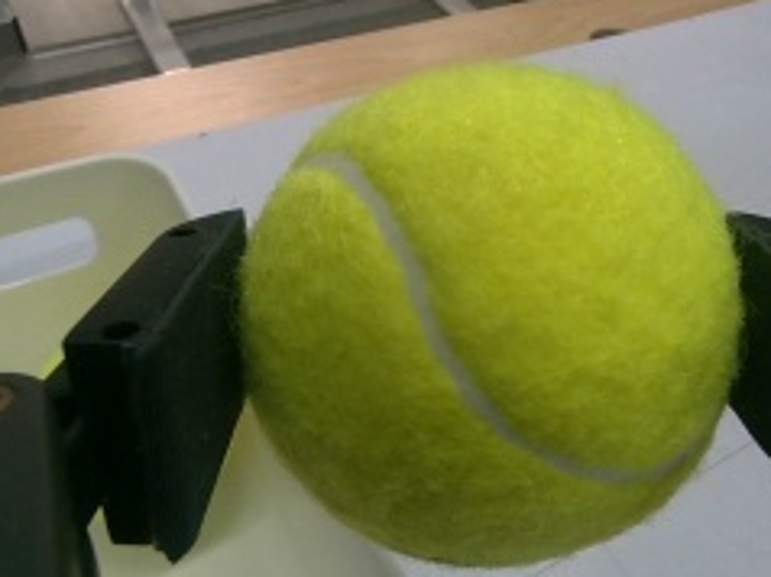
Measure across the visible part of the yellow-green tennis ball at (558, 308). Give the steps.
True span ≈ 6.6 cm
Edge pixels: (243, 340), (736, 290)
Apparent span = √((736 - 243)² + (340 - 290)²) = 496 px
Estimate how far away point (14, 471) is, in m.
0.063
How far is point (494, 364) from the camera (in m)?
0.079
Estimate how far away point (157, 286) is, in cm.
8.6
